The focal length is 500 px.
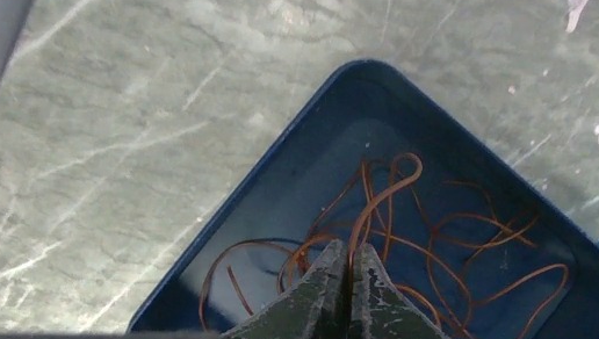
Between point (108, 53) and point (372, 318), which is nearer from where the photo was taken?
point (372, 318)

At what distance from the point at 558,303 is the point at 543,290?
12mm

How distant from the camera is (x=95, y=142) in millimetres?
291

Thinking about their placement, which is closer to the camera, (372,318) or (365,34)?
(372,318)

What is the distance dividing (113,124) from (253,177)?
0.10 m

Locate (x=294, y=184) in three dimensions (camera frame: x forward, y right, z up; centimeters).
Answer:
(28.5, -0.2, -0.8)

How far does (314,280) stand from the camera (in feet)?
0.35

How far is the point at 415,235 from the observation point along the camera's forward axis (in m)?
0.28

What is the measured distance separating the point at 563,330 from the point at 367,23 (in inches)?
8.04

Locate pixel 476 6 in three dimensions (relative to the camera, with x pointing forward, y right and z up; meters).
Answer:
(0.282, 0.103, 0.095)

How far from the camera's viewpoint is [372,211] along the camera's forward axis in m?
0.28

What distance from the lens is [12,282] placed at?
29.2 cm

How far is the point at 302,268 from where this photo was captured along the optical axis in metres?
0.28

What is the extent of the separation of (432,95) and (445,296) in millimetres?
117

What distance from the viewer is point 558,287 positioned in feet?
0.90

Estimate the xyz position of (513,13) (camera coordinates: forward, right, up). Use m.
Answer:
(0.281, 0.125, 0.092)

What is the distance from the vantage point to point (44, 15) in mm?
293

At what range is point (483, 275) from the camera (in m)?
0.28

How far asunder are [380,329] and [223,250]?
214 millimetres
